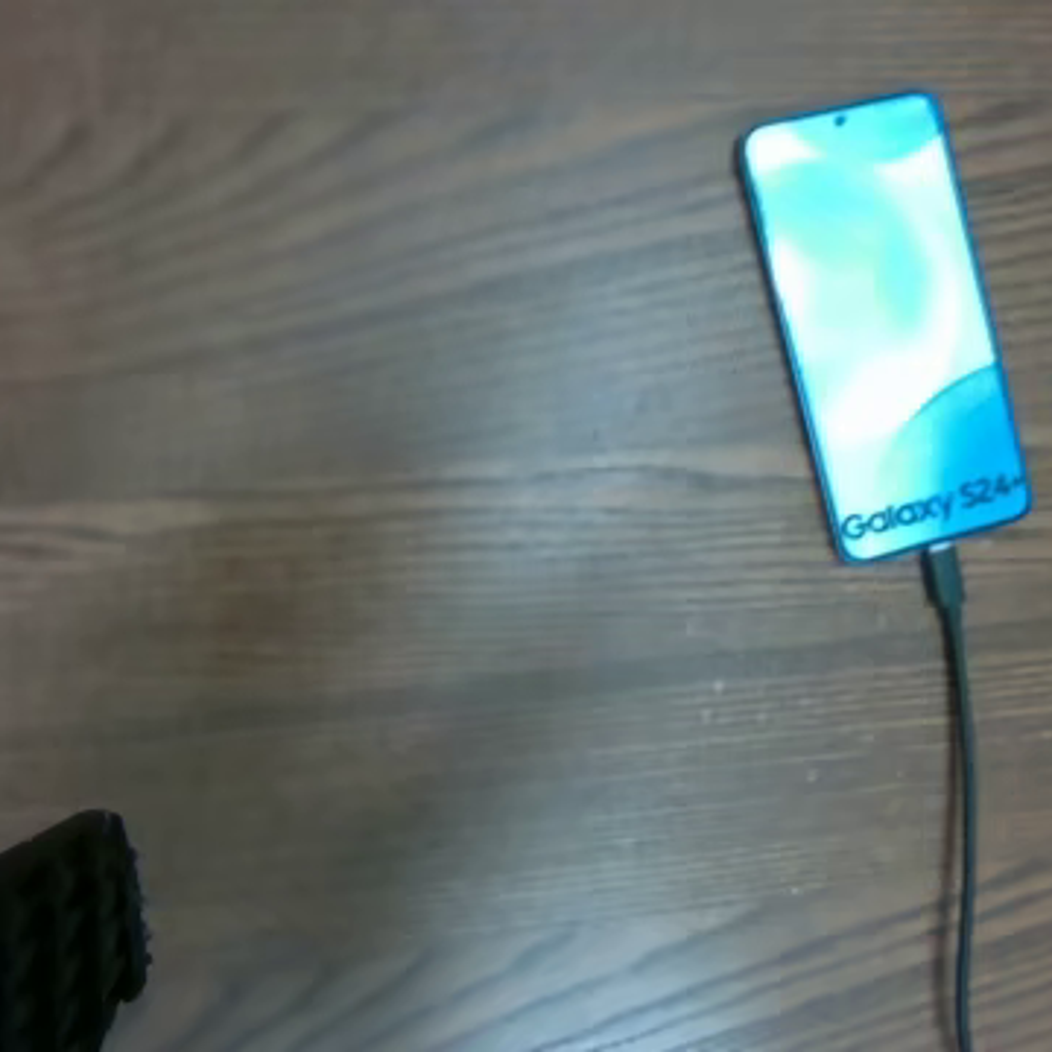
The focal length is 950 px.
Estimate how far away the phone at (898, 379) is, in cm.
33.4
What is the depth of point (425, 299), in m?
0.320
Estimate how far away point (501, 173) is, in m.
0.323
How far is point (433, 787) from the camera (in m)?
0.324
